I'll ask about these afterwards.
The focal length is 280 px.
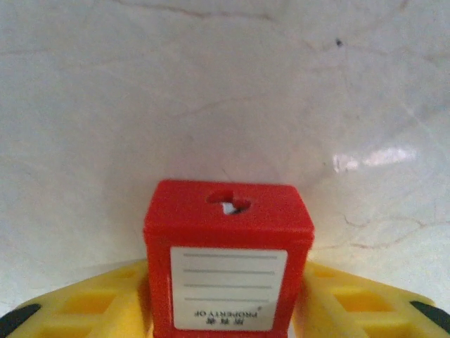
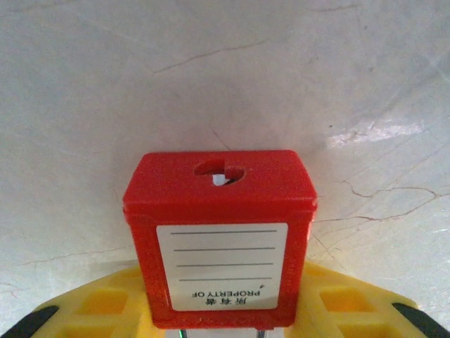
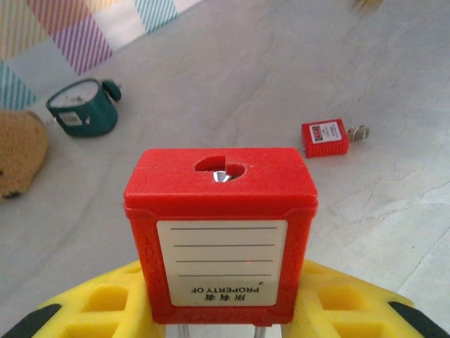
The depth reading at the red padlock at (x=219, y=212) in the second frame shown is 5.4 cm.
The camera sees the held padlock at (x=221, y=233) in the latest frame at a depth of 5.6 cm.
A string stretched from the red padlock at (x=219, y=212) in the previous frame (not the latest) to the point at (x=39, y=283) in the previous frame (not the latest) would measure 8.2 cm.
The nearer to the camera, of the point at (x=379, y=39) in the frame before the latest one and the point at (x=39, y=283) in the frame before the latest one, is the point at (x=379, y=39) in the frame before the latest one.
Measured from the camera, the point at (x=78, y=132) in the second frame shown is 6.6 cm away.
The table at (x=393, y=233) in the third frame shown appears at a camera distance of 24.8 cm.
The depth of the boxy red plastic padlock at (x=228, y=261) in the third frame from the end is 6.4 cm.
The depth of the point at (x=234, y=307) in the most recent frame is 6.8 cm.
